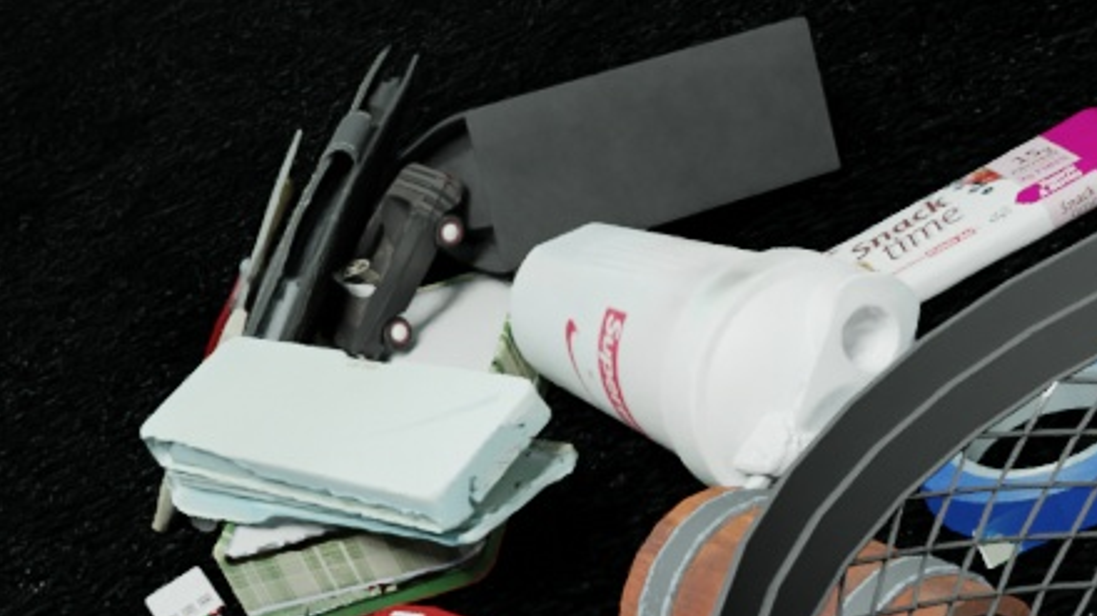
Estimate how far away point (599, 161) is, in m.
1.076
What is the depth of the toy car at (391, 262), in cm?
101.6
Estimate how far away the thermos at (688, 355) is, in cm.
89.1
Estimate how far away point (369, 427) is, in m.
0.873
